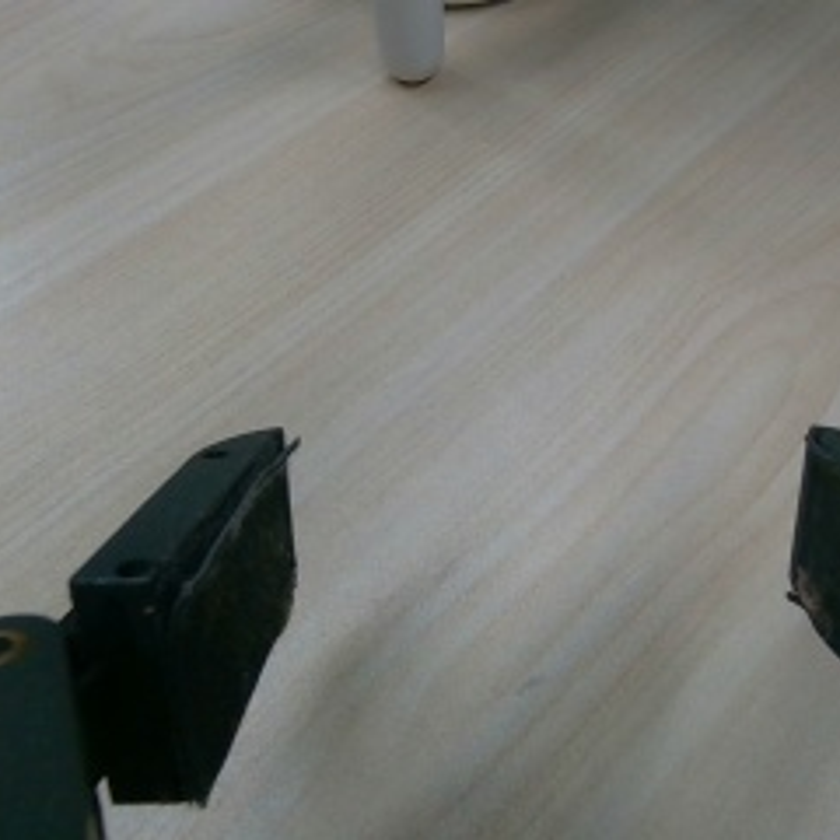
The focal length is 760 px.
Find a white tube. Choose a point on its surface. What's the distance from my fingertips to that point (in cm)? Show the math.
Where the fingertips would meet: pixel (551, 470), depth ≈ 11.4 cm
White tube: pixel (407, 40), depth ≈ 19.5 cm
Ahead = object depth - fingertip depth = 19.5 - 11.4 = 8.1 cm
Right of the fingertips ≈ -3.0 cm
Down from the fingertips ≈ -10.6 cm
Distance = √(ahead² + right² + down²) = √(8.1² + (-3.0)² + (-10.6)²) = 13.7 cm
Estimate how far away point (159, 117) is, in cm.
19.9
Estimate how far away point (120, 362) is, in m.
0.155
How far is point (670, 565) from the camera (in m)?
0.133
